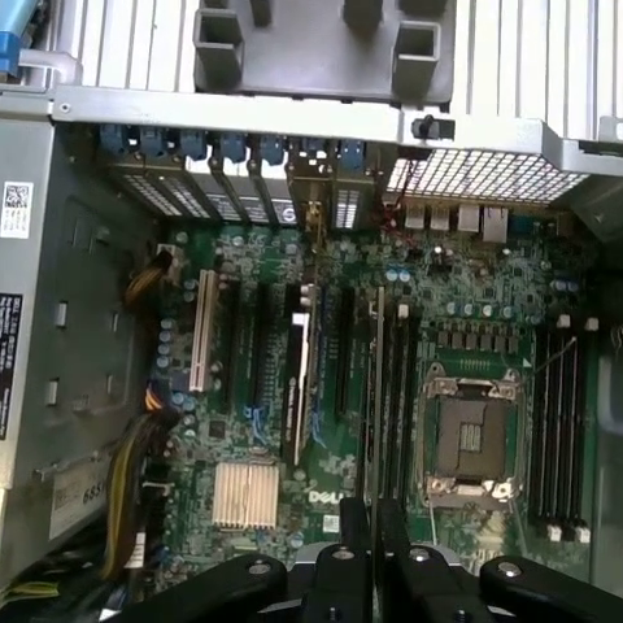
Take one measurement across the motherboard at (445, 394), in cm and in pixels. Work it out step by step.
Real span ≈ 30.6 cm
Edge pixels: (171, 400), (595, 392)
Apparent span = sqrt((595 - 171)^2 + (400 - 392)^2) = 424 px
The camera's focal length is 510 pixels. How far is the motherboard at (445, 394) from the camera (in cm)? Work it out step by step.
Depth = focal length * real span / apparent span = 510 * 30.6 / 424 = 36.8 cm
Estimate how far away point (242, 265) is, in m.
0.38
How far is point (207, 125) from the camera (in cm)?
22.8
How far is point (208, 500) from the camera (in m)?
0.36
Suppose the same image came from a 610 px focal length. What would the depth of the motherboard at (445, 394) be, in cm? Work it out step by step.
Depth = focal length * real span / apparent span = 610 * 30.6 / 424 = 44.0 cm
